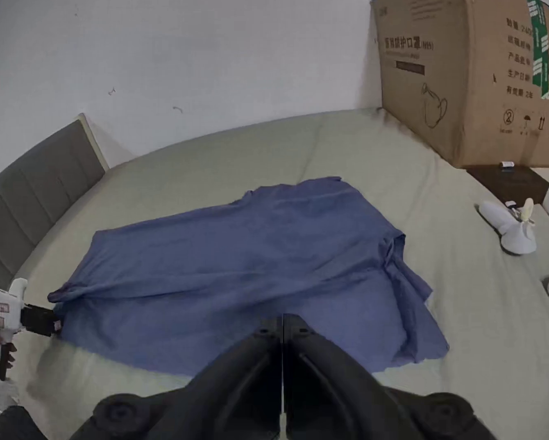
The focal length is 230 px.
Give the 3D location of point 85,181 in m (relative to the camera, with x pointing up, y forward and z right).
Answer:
(0.205, 0.955, -0.998)

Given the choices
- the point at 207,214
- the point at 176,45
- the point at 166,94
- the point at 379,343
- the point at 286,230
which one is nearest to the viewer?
the point at 379,343

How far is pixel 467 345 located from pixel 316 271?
0.22 meters

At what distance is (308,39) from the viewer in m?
0.76

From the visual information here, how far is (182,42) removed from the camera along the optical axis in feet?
2.50

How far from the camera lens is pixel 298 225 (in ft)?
1.26

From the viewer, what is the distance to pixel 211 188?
56.7cm

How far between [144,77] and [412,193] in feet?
3.82

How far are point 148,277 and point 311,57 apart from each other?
0.96 meters

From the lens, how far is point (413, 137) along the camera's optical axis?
59.4 cm

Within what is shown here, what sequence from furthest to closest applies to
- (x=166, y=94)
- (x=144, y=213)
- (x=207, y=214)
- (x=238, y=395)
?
(x=166, y=94) → (x=144, y=213) → (x=207, y=214) → (x=238, y=395)

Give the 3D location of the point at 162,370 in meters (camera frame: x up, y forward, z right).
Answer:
(-0.188, 0.230, -0.142)

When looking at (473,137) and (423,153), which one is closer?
(473,137)

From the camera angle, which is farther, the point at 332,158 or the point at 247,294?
the point at 332,158

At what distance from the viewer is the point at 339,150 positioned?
23.20 inches

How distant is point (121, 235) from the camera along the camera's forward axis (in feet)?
1.62

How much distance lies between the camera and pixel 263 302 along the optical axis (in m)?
0.28

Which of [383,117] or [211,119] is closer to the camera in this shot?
[383,117]

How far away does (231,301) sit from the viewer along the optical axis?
0.29 m

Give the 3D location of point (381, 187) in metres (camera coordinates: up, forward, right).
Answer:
(0.065, 0.427, 0.212)

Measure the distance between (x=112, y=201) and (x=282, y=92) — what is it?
2.646 feet

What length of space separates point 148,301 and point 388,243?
14.75 inches

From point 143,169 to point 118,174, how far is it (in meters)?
0.22
